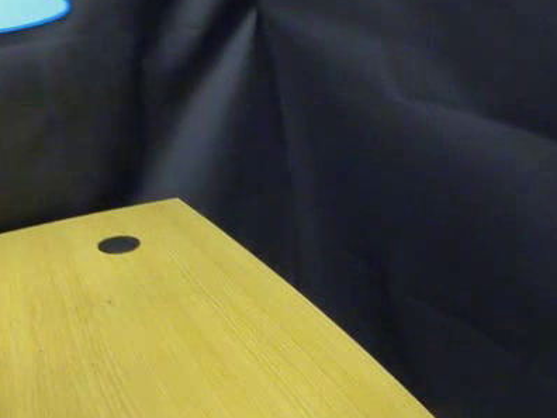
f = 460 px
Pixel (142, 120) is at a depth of seven hundred fifteen millimetres.
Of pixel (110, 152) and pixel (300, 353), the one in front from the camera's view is pixel (300, 353).
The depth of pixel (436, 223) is six hundred twenty-seven millimetres.
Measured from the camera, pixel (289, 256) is nine hundred fifteen millimetres away.
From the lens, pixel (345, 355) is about three hundred sixty-seven millimetres away.
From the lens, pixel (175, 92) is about seven hundred thirty-five millimetres away.
